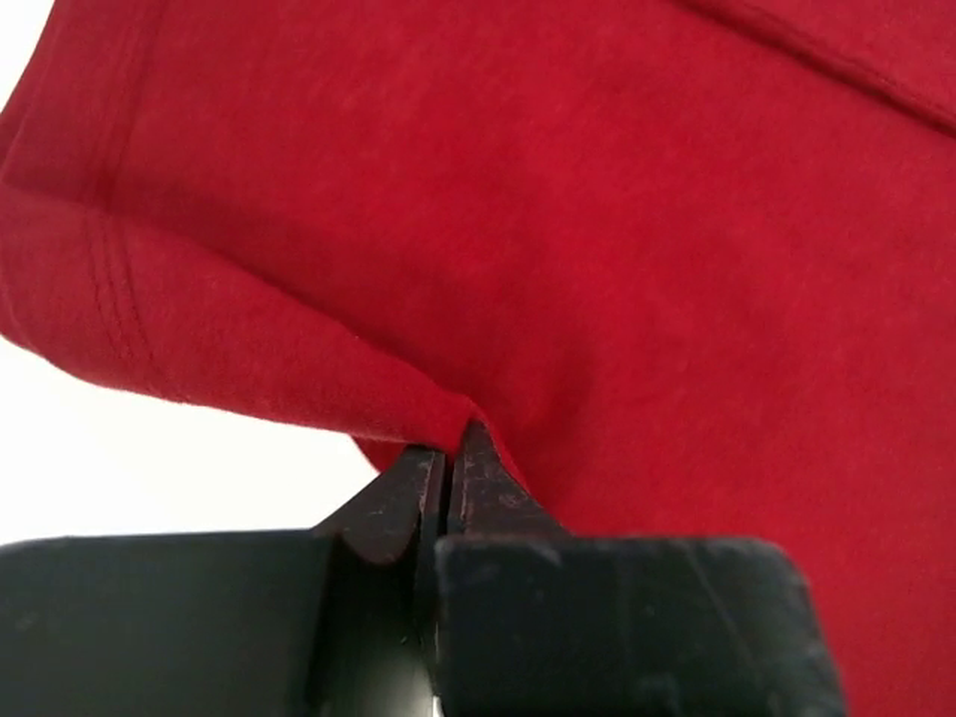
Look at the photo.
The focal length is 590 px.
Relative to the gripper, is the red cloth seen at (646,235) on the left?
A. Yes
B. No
B. No
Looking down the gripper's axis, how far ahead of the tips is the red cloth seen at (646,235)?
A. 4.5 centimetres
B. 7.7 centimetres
B. 7.7 centimetres
